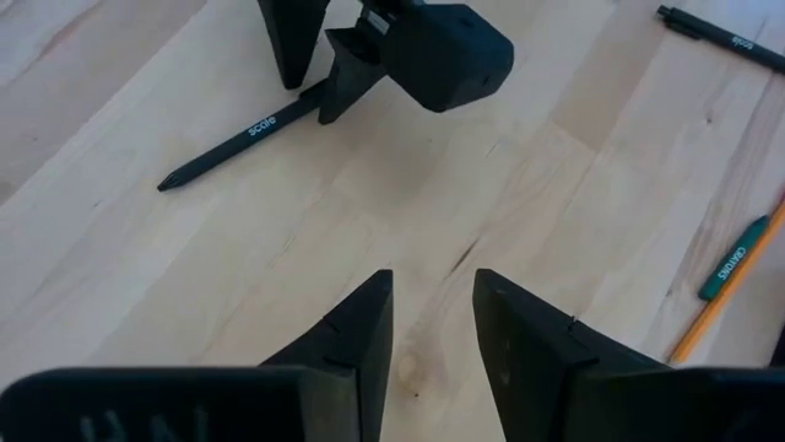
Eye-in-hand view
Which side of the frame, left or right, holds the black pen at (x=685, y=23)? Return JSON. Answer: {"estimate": "right"}
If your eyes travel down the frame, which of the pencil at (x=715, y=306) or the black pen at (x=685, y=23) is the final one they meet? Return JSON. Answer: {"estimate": "the pencil"}
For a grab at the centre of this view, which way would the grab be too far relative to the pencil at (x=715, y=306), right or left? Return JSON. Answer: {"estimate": "left"}
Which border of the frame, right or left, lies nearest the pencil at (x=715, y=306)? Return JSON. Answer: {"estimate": "right"}
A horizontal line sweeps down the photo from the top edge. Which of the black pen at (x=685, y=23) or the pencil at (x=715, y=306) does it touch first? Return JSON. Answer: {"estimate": "the black pen"}
